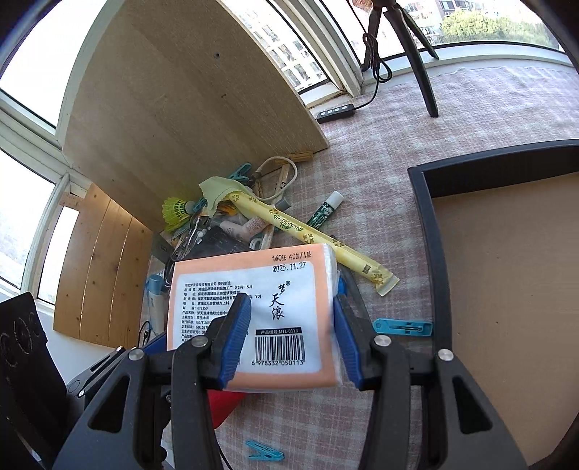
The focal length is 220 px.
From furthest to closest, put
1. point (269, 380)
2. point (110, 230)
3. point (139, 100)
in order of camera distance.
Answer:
point (110, 230) → point (139, 100) → point (269, 380)

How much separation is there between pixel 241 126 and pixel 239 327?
0.292m

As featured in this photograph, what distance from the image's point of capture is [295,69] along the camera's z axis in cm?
32.2

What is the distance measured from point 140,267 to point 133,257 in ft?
0.119

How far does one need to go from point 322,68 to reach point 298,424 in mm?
540

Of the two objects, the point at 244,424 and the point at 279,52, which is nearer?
the point at 244,424

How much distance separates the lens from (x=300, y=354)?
0.102 meters

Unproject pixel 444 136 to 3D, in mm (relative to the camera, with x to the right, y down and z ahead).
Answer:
(192, -130, 207)

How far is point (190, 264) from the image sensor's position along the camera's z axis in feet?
0.465

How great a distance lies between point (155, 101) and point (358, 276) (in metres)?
0.383

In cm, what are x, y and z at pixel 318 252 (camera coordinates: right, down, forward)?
(1.6, 0.6, 12.4)

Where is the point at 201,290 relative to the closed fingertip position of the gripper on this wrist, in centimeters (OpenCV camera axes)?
(-5.8, -0.5, 0.3)

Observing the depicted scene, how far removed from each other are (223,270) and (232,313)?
42 millimetres

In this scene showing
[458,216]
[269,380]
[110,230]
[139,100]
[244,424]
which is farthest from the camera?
[110,230]

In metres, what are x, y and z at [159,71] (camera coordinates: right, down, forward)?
(-0.190, -0.247, 0.211)

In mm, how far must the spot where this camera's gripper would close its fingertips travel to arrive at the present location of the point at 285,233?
172

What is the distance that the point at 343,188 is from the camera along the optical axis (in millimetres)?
268

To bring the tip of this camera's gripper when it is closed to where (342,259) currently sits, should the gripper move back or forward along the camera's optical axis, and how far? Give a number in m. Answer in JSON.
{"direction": "forward", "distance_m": 0.087}

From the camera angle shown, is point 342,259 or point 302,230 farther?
point 302,230

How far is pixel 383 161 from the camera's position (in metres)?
0.247

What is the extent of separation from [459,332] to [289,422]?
0.201m

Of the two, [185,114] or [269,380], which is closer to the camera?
[269,380]

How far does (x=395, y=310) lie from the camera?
0.184 metres

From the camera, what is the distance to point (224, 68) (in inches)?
8.53

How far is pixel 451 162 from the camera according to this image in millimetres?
152

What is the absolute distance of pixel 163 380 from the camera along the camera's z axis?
6.1 centimetres

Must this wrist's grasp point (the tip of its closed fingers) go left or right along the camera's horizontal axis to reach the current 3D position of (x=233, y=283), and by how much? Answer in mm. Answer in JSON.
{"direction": "left", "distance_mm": 35}
